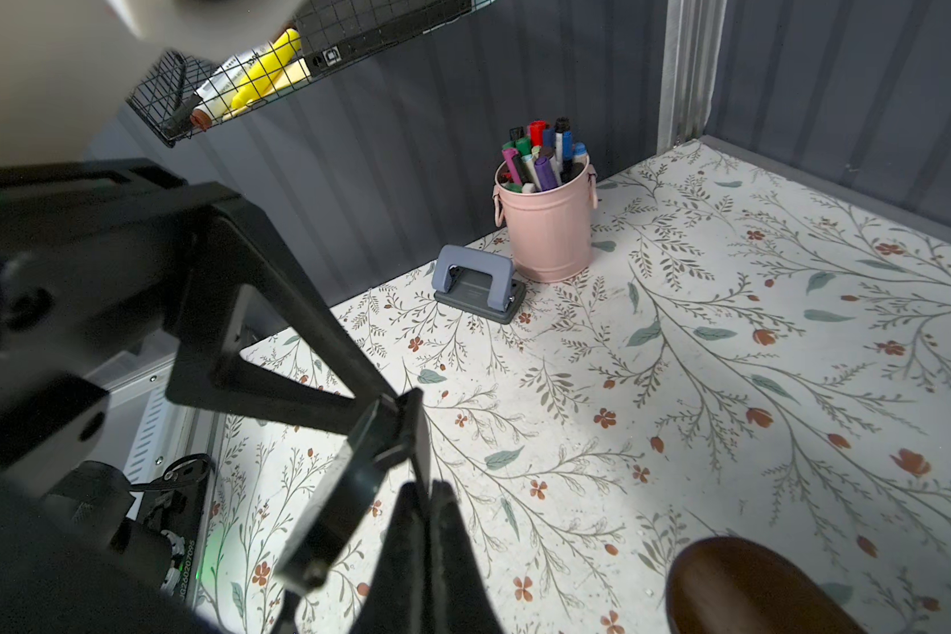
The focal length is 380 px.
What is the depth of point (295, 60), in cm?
30.7
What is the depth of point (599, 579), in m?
0.251
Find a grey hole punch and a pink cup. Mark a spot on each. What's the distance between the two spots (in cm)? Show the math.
Grey hole punch: pixel (475, 286), depth ≈ 45.4 cm
Pink cup: pixel (547, 217), depth ≈ 38.7 cm
Offset in the image plane ≈ 9.2 cm
Depth offset = 45.4 - 38.7 = 6.7 cm
Total distance = √(offset in the image plane² + depth offset²) = √(9.2² + 6.7²) = 11.4 cm
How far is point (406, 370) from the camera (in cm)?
41.8
